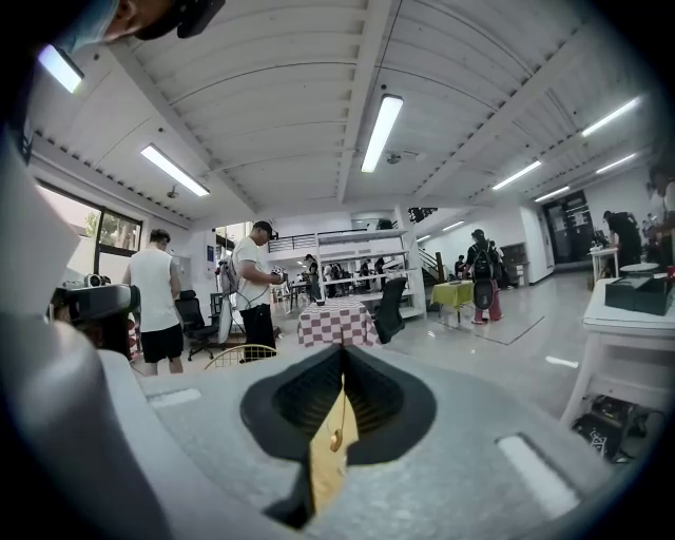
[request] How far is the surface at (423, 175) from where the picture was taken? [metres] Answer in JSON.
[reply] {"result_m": 2.962}
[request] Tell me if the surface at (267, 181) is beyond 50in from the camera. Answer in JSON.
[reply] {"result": true}
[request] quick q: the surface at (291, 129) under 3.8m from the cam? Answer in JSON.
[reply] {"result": true}
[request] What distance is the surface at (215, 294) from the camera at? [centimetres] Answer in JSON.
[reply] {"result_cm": 404.7}
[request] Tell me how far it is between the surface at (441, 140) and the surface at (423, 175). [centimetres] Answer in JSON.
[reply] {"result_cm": 105.4}
